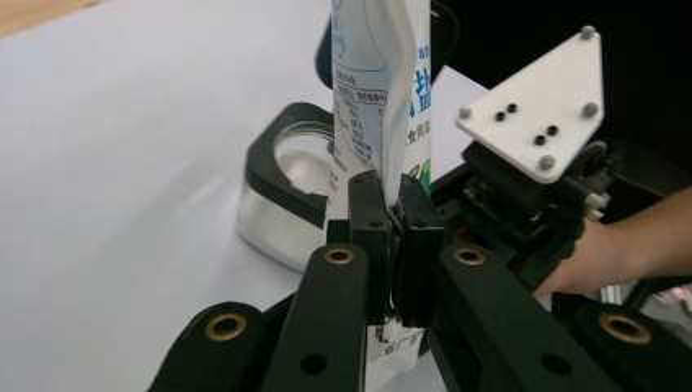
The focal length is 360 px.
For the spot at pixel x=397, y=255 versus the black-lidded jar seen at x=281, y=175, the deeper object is the black-lidded jar seen at x=281, y=175.
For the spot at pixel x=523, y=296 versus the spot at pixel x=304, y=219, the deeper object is the spot at pixel x=304, y=219.
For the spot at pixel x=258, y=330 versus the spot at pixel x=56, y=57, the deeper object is the spot at pixel x=56, y=57.
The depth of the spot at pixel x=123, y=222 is 0.231 m.
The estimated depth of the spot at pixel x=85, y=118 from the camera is 0.264 m.
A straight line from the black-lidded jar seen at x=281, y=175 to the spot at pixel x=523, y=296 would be 0.148 m long.
